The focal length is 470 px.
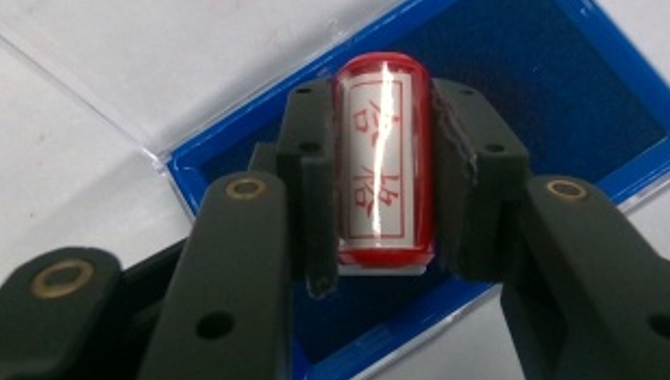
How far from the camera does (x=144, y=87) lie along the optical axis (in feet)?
0.548

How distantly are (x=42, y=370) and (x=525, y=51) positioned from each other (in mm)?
134

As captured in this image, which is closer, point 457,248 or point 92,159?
point 457,248

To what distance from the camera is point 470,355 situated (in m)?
0.139

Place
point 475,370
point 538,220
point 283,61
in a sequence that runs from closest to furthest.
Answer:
point 538,220 < point 475,370 < point 283,61

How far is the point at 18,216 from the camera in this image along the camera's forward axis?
0.168 metres

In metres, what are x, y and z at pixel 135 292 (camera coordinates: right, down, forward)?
(-0.030, 0.016, 0.074)

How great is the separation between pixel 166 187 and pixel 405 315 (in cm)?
9.0

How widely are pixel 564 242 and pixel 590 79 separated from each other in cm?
8.4

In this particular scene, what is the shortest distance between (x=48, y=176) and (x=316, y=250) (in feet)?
0.414

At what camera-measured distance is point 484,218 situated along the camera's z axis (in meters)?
0.086

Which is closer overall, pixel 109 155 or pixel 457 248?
pixel 457 248

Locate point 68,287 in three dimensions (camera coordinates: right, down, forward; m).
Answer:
(-0.034, 0.013, 0.062)

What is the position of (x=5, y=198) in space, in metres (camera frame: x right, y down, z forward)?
(-0.116, 0.003, 0.169)

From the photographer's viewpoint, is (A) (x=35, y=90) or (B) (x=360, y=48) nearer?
(B) (x=360, y=48)

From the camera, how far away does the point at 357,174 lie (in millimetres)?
103

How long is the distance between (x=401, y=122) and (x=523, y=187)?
32 mm

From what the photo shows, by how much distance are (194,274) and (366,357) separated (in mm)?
80

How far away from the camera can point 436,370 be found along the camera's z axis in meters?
0.140

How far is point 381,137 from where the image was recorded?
0.103 meters

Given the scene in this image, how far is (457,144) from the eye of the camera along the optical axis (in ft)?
0.296

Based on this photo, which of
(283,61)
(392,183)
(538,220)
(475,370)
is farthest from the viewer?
(283,61)

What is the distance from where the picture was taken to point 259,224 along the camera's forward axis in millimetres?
72
